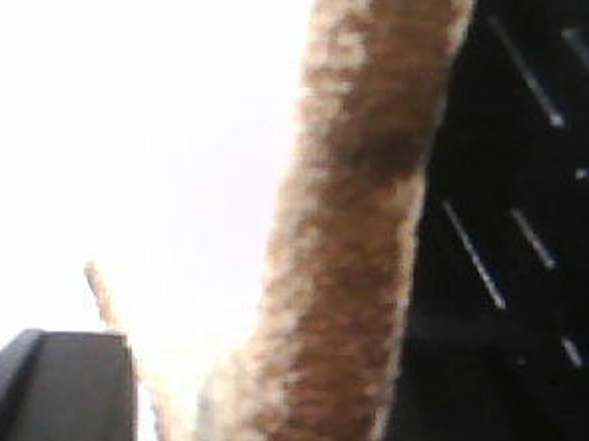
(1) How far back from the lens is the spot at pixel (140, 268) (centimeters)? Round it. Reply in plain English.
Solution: The estimated depth of the spot at pixel (140, 268) from the camera is 13 centimeters.
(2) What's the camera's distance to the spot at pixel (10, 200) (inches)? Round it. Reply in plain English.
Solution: In this image, the depth of the spot at pixel (10, 200) is roughly 20 inches.
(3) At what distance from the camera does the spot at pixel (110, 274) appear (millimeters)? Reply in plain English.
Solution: Seen from the camera, the spot at pixel (110, 274) lies at a depth of 158 millimeters.
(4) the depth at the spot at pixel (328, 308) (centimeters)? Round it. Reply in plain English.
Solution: From the lens, the spot at pixel (328, 308) is about 8 centimeters away.
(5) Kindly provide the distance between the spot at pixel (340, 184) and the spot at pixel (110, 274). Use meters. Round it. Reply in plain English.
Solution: The direct distance between the spot at pixel (340, 184) and the spot at pixel (110, 274) works out to 0.09 meters.
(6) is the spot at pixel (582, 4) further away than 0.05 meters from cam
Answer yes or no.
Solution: yes
